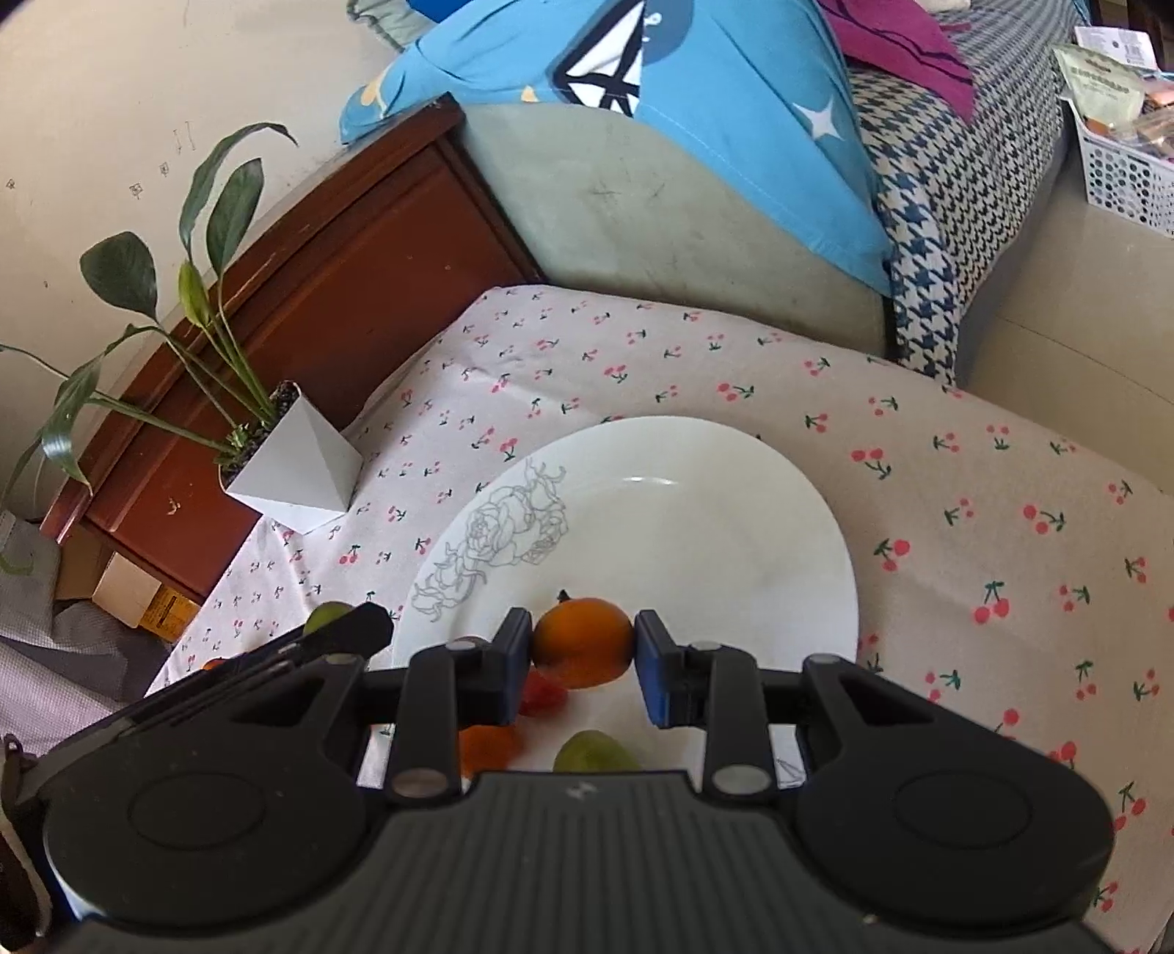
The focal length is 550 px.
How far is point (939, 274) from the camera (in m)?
0.28
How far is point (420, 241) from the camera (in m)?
0.41
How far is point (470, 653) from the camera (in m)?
0.10
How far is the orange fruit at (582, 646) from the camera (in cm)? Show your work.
Real size: about 2.4 cm
Edges: (573, 689), (593, 597)
Size in the image = sqrt((593 - 573)^2 + (689 - 597)^2) = 94 px
Distance from the camera = focal length * real size / size in the image = 550 * 2.4 / 94 = 14.0 cm
